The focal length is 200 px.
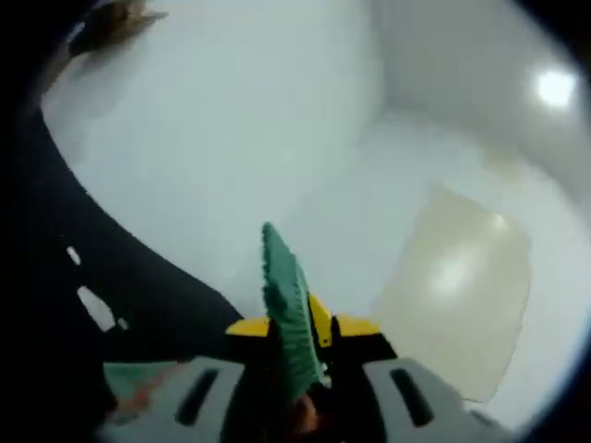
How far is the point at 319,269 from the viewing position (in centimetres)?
67.2

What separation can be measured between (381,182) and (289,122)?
0.477m

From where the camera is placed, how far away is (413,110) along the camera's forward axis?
44.33 inches

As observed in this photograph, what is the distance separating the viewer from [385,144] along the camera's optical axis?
96.4 cm

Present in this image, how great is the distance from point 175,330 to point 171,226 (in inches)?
13.56

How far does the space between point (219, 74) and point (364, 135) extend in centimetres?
91.9

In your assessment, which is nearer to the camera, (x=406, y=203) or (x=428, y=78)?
(x=406, y=203)

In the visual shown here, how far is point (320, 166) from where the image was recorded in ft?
3.013

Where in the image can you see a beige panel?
(452, 286)

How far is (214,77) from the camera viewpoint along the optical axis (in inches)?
15.03

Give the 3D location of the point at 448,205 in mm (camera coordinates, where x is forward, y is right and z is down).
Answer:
(640, 594, -75)

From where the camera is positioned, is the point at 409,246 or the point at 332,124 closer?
the point at 409,246

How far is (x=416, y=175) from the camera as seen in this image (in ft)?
2.560

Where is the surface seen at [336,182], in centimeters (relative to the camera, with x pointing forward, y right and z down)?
(89.3, 15.0, -19.4)

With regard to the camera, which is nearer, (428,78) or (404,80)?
(428,78)

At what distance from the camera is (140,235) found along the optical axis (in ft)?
1.302

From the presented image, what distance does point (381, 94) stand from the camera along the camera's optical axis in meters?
1.113

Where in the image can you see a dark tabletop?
(65, 231)

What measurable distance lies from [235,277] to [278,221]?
0.305m
